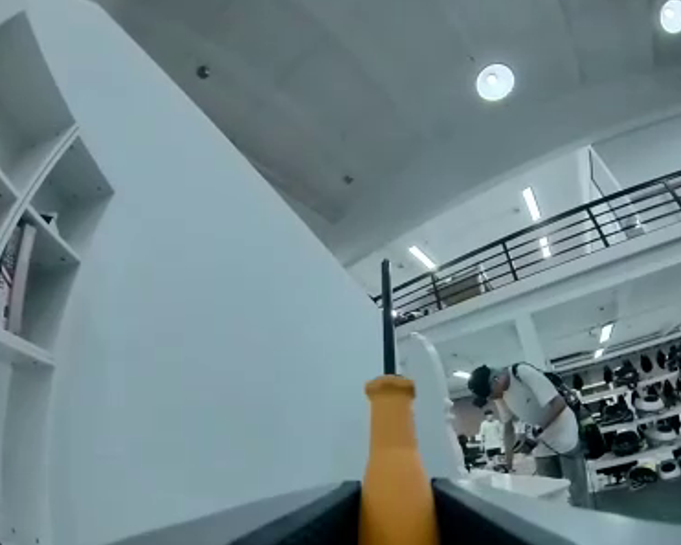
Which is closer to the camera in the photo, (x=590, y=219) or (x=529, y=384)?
(x=529, y=384)

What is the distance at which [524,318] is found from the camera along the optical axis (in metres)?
3.20

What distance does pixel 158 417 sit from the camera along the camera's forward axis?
0.87 metres

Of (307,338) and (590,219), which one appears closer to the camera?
(307,338)

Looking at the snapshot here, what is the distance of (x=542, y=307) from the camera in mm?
3115

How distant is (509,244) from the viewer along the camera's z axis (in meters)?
4.15

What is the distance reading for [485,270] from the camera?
4.17 meters

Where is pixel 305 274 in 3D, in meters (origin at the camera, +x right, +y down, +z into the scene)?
(-0.243, 0.010, 1.977)

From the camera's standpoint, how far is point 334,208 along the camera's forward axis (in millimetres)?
6262

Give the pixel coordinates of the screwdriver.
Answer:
(401,523)

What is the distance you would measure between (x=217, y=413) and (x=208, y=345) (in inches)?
11.85

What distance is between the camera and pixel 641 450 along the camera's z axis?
5.087 ft

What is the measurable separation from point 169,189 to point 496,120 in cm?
482.2

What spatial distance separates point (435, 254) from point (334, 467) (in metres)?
5.67

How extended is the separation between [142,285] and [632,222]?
564.0 centimetres

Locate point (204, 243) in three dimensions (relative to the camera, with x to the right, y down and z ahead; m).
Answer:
(-0.690, -0.169, 1.420)

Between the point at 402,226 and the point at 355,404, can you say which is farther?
the point at 402,226

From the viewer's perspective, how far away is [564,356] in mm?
3911
